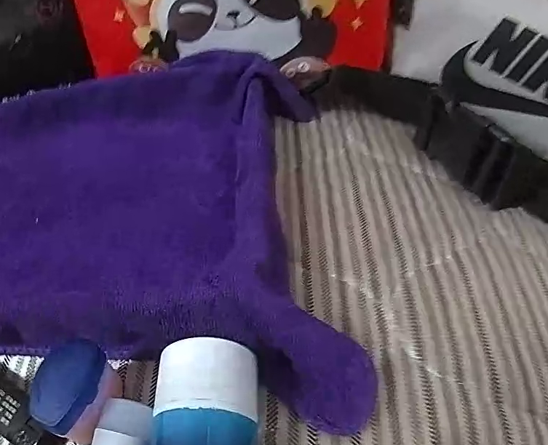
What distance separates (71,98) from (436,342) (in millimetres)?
293

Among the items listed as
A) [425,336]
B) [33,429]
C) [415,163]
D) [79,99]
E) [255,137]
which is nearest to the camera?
[33,429]

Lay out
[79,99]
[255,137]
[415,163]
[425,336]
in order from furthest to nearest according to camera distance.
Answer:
[79,99] → [415,163] → [255,137] → [425,336]

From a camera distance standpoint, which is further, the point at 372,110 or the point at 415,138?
the point at 372,110

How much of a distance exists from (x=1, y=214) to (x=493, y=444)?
300 mm

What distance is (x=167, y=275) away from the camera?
20.6cm

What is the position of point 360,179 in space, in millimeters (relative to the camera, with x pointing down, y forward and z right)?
(-27, 265, 51)

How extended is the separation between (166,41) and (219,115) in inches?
2.95

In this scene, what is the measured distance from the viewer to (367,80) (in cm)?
31.6

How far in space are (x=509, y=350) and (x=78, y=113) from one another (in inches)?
12.46

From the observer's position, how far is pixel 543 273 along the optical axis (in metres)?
0.212

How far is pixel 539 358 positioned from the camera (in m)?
0.174

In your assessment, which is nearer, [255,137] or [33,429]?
[33,429]

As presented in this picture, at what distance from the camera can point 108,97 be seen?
0.306m

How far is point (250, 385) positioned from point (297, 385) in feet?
0.072

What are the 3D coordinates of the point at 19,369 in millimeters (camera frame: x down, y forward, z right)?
(62, 174, -118)

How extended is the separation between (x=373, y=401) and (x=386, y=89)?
23.6 cm

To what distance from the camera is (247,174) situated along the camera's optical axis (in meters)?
0.215

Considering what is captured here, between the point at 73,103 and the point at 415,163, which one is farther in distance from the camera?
the point at 73,103

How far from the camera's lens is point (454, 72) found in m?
0.287

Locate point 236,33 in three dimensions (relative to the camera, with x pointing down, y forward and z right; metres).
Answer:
(-0.141, 0.309, -0.024)

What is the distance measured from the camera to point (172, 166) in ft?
0.890

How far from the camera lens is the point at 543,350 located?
17.7cm
